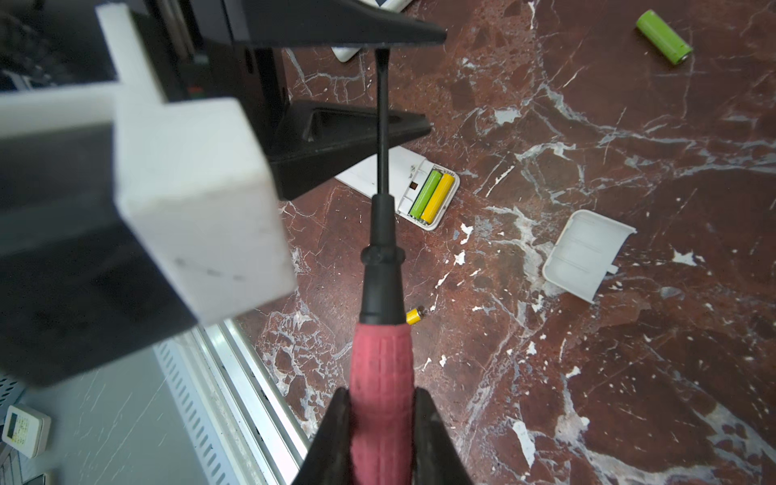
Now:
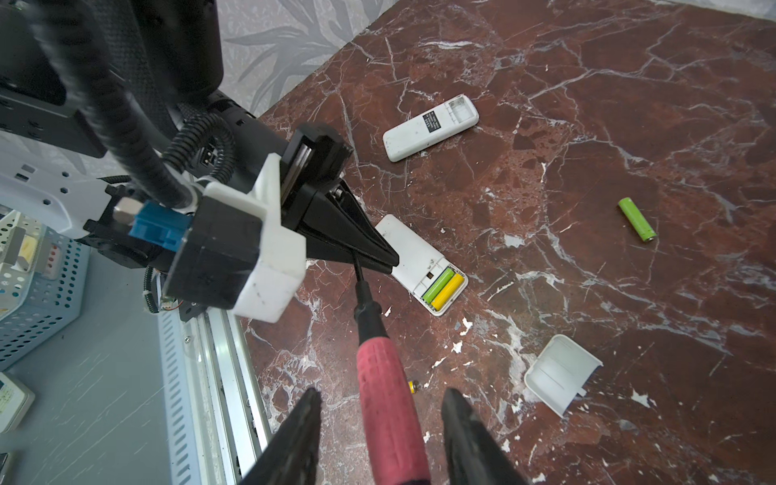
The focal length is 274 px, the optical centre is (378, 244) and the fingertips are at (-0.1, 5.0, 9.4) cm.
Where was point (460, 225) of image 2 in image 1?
[439, 116]
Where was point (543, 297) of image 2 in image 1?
[552, 173]
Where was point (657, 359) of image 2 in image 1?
[702, 207]
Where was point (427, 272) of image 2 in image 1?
[409, 182]
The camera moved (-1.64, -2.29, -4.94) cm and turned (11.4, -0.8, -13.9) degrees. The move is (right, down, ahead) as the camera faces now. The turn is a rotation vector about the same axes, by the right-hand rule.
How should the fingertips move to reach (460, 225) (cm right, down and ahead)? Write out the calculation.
Match in image 1: (439, 116)
Lens distortion: small, but non-square pixels can throw off triangulation
Estimated depth ≈ 33.0 cm
Right of the camera ≈ 10.0 cm
Down from the camera ≈ -2.1 cm
From the fingertips = (right, down, depth) - fingertips = (10.0, -2.1, 33.0) - (-0.1, 5.0, 9.4) = (10.1, -7.1, 23.6) cm
Is that point where the fingertips would close? no
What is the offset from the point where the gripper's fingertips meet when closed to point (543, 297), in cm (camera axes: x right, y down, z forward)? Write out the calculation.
Match in image 1: (552, 173)
Lens distortion: small, but non-square pixels can throw off triangulation
Estimated depth ≈ 26.9 cm
Right of the camera ≈ 16.3 cm
Down from the camera ≈ 4.9 cm
From the fingertips = (right, down, depth) - fingertips = (16.3, 4.9, 26.9) - (-0.1, 5.0, 9.4) = (16.4, -0.1, 17.5) cm
Is that point where the fingertips would close? no
